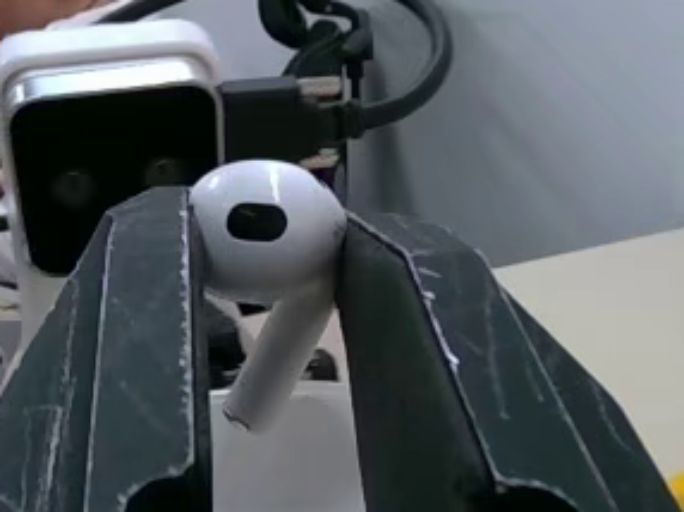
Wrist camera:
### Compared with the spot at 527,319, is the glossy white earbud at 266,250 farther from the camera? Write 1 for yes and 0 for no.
1

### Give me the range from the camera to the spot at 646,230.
99 centimetres

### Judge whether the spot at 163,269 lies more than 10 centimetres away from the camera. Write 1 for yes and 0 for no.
0

